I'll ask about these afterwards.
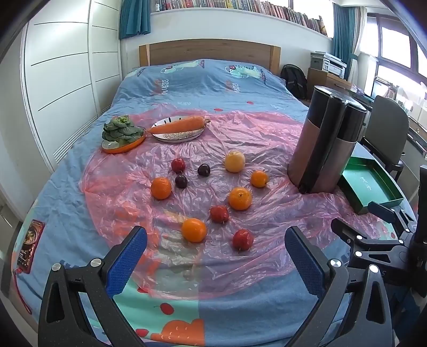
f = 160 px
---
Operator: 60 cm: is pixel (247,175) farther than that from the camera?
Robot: No
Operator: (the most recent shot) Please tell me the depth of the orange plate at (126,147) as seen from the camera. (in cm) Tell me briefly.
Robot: 44.8 cm.
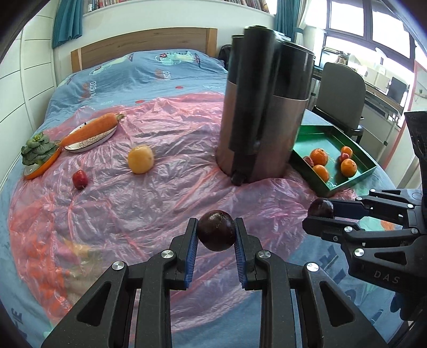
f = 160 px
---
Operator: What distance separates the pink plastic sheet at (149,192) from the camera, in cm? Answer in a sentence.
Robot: Its depth is about 24.3 cm.
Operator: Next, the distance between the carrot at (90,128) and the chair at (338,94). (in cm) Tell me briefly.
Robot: approx 142.6 cm
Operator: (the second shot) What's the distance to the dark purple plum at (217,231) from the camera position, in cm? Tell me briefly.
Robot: About 9.7 cm from the camera.
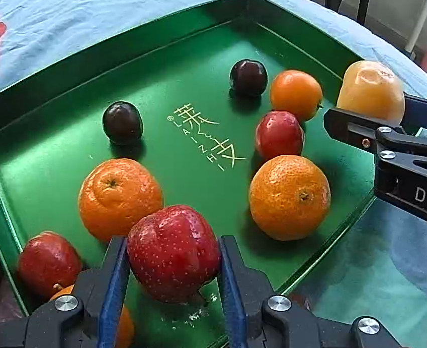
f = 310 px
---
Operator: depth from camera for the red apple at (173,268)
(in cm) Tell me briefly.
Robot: Roughly 9.6 cm from the viewpoint.
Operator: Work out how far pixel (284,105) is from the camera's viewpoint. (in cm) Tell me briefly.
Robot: Maybe 20.5 cm.
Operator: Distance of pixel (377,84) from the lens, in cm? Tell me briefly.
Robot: Looks like 15.3 cm.
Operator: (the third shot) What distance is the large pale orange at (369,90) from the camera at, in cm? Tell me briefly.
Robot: Estimated at 15.4 cm.
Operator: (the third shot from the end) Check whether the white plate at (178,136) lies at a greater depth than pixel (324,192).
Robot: Yes
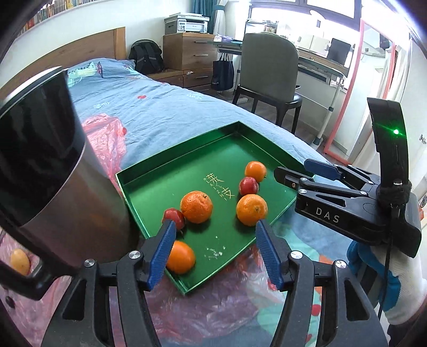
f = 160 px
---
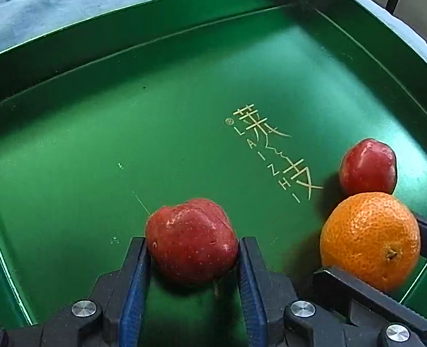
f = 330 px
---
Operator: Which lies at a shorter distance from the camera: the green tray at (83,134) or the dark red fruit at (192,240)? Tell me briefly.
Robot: Closer: the dark red fruit
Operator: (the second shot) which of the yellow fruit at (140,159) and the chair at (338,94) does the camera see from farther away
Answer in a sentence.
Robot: The chair is further.
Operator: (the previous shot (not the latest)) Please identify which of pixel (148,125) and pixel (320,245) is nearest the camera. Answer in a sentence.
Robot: The closer one is pixel (320,245).
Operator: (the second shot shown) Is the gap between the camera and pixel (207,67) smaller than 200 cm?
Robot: Yes
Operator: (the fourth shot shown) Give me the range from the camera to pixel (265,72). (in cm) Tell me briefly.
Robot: 84.4 cm, roughly.
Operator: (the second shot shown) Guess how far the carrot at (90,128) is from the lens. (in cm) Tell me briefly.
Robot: 33.4 cm.
